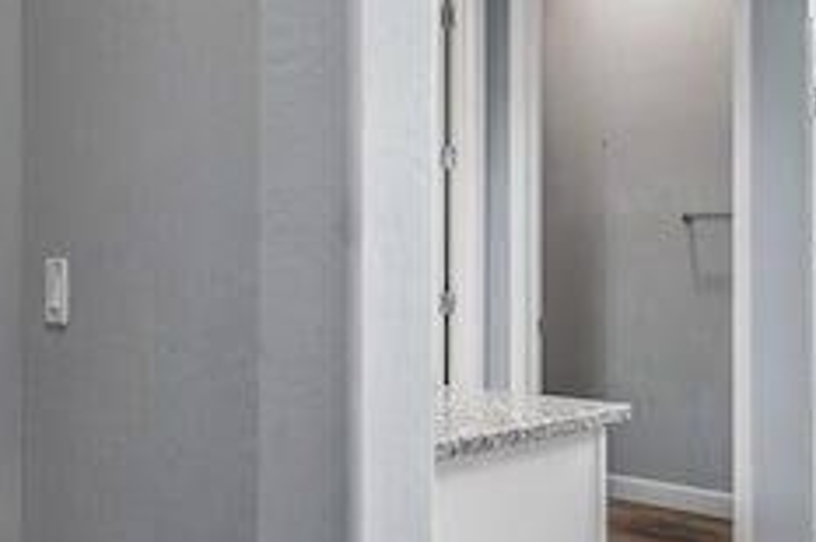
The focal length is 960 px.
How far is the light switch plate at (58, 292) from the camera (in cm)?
172.1
